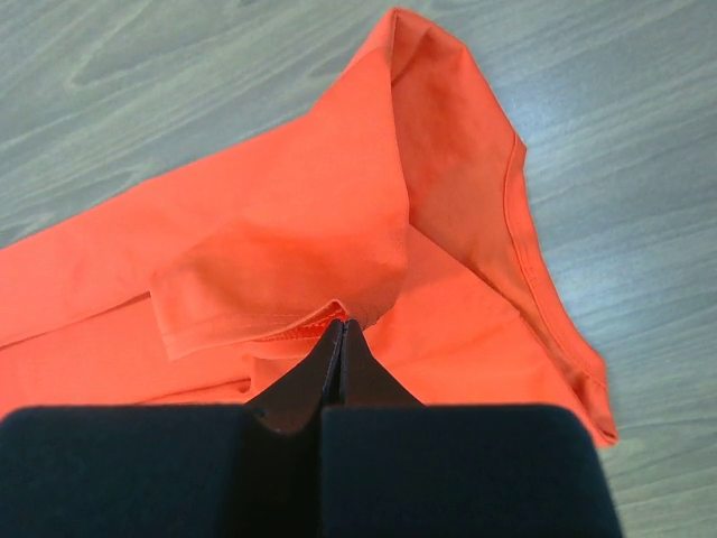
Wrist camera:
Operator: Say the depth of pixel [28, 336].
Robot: 336 mm
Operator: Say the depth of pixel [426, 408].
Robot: 34 mm
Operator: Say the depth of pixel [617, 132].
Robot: 240 mm
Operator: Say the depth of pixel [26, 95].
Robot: 312 mm
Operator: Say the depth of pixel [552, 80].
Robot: 242 mm
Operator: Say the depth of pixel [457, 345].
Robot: 271 mm
